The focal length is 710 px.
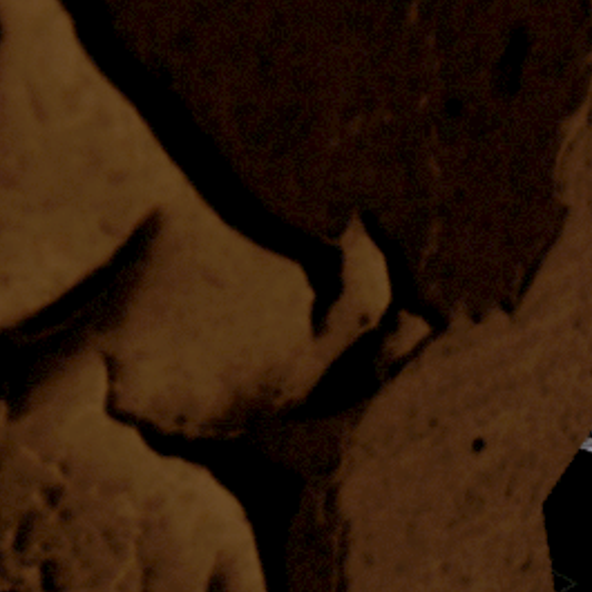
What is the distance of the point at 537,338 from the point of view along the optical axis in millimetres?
482

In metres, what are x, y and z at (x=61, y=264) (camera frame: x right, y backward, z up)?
(-0.11, -0.34, 0.01)

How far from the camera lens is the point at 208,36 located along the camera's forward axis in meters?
0.36

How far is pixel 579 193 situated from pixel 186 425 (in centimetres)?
28

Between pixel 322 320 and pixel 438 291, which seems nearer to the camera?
pixel 322 320

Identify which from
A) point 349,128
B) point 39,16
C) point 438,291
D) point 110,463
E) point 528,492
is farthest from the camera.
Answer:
point 528,492

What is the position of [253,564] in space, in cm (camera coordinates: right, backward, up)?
(-2, -41, -16)

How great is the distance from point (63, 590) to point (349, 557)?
181 millimetres

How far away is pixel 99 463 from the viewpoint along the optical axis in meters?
0.36

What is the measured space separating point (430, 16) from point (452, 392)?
0.21 meters

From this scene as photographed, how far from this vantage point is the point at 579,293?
0.49m

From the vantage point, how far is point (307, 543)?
0.42 m

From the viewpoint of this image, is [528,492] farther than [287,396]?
Yes

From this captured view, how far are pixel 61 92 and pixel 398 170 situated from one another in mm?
183

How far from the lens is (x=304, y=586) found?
1.40 ft

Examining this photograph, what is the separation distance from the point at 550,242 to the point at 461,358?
3.5 inches

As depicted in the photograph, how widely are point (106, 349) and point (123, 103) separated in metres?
0.11

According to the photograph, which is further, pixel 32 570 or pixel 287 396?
pixel 287 396

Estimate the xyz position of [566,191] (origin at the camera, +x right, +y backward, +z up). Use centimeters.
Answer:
(16, -48, 6)

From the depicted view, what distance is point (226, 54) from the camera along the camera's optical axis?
1.21ft

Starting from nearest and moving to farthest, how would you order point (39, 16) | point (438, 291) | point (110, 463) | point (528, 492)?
1. point (39, 16)
2. point (110, 463)
3. point (438, 291)
4. point (528, 492)

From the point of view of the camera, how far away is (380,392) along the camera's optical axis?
43 cm

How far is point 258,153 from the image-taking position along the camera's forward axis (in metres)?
0.38
